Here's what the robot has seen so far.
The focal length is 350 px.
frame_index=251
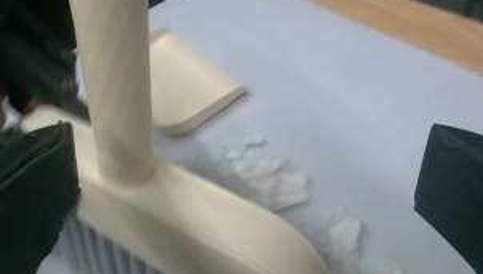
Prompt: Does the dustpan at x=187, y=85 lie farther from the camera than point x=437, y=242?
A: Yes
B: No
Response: A

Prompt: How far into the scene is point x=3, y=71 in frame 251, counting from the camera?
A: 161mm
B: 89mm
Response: A

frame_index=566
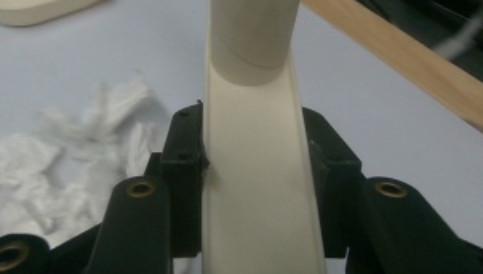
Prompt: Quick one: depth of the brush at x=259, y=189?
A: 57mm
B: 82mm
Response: B

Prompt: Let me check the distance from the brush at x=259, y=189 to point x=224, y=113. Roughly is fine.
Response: 23mm.

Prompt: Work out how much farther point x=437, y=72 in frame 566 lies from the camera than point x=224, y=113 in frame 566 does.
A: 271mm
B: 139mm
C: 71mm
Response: A

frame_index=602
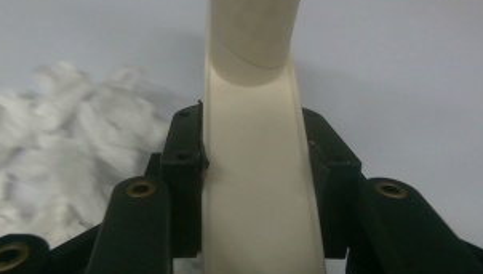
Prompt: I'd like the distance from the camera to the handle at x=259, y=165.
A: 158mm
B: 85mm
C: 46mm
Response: B

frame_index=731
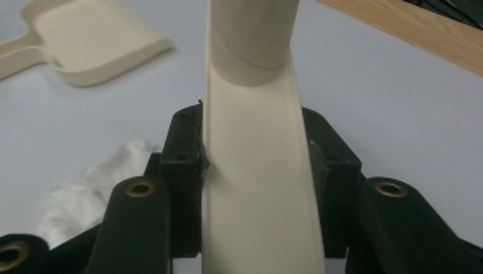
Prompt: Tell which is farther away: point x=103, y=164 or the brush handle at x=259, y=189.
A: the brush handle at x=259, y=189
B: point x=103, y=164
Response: B

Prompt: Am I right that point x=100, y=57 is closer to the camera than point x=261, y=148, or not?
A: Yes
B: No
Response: B

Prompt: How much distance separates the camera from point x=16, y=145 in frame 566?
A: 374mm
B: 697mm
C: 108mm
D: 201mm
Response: D

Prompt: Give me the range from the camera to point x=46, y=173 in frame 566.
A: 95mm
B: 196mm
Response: B

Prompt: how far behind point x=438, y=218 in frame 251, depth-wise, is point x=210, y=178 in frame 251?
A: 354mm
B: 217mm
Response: B

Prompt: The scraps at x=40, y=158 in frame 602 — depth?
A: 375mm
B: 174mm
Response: B

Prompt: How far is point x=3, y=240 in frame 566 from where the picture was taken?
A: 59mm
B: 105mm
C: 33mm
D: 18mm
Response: A

